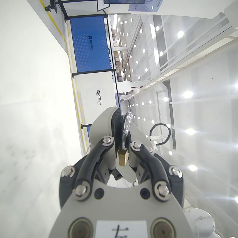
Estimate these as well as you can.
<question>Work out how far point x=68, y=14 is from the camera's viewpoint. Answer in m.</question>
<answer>2.66 m</answer>
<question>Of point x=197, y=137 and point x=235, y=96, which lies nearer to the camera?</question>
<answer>point x=235, y=96</answer>
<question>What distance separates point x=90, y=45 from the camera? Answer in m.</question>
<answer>2.87 m</answer>
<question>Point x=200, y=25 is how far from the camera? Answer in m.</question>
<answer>3.70 m</answer>
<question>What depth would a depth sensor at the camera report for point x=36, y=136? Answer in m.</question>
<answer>0.25 m</answer>
